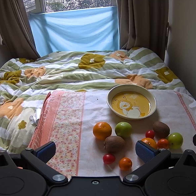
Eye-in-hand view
Set the gripper width for the green apple @ (123, 129): how wide is it?
Answer:
Approx. 5.4 cm
How far away from the viewer does the green apple @ (123, 129) sit?
Answer:
Approx. 36.6 cm
Report the depth value at the small mandarin @ (125, 163).
Answer:
Approx. 30.6 cm
How far away does the kiwi @ (161, 129) sit from the point where this was shot?
Answer:
Approx. 36.6 cm
